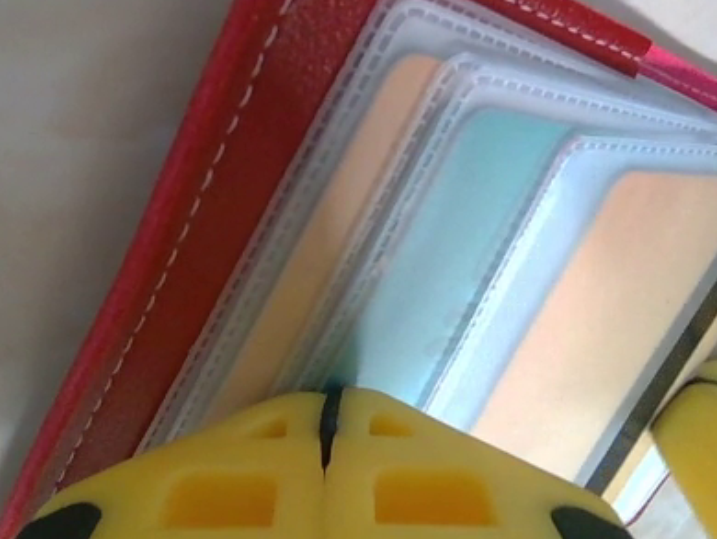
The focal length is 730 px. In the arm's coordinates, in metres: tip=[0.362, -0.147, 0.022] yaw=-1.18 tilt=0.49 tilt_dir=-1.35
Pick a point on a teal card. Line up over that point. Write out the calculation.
Teal card: pixel (478, 230)
Where the gripper would land: (289, 370)
Error right in the image ≈ 0.022 m
Error up in the image ≈ 0.024 m
Image right, in the arm's axes = (cos(yaw), sin(yaw)) = (cos(-1.18), sin(-1.18)) = (0.381, -0.925)
Image up, in the arm's axes = (-sin(yaw), cos(yaw)) = (0.925, 0.381)
Move = error right × image right + error up × image up = 0.022 × (0.381, -0.925) + 0.024 × (0.925, 0.381) = (0.031, -0.011) m
Target = tip + move = (0.362, -0.147) + (0.031, -0.011) = (0.393, -0.158) m
Distance to move = √(0.031² + (-0.011)²) = 0.033 m
Lined up already (within 0.02 m)? 0.033 ≥ 0.02, so no
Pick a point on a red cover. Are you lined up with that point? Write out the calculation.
Red cover: pixel (239, 157)
Where the gripper would land: (289, 370)
Error right in the image ≈ -0.007 m
Error up in the image ≈ 0.040 m
Image right, in the arm's axes = (cos(yaw), sin(yaw)) = (cos(-1.18), sin(-1.18)) = (0.381, -0.925)
Image up, in the arm's axes = (-sin(yaw), cos(yaw)) = (0.925, 0.381)
Move = error right × image right + error up × image up = -0.007 × (0.381, -0.925) + 0.040 × (0.925, 0.381) = (0.034, 0.022) m
Target = tip + move = (0.362, -0.147) + (0.034, 0.022) = (0.396, -0.125) m
Distance to move = √(0.034² + 0.022²) = 0.040 m
Lined up (within 0.02 m)? 0.040 ≥ 0.02, so no
